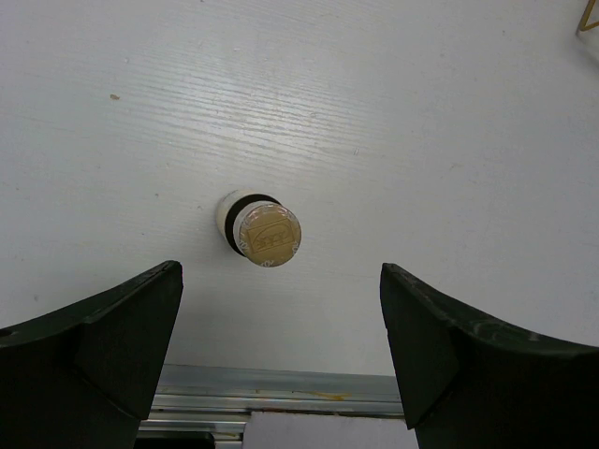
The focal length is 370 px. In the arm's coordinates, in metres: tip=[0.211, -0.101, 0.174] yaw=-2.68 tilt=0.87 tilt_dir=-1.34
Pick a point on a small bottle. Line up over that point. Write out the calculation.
Small bottle: at (263, 231)
Where the gripper would land: (273, 264)
Gap right in the image ≈ -0.004 m
Gap up in the image ≈ 0.015 m
Image right, in the arm's axes = (cos(yaw), sin(yaw)) = (cos(-2.68), sin(-2.68)) = (-0.895, -0.445)
Image up, in the arm's axes = (-sin(yaw), cos(yaw)) = (0.445, -0.895)
Move = gap right × image right + gap up × image up = -0.004 × (-0.895, -0.445) + 0.015 × (0.445, -0.895) = (0.010, -0.012) m
New position = tip + move = (0.211, -0.101) + (0.010, -0.012) = (0.221, -0.113) m
Distance to move = √(0.010² + (-0.012)²) = 0.016 m
Lined up already (within 0.02 m)? 0.016 < 0.02, so yes
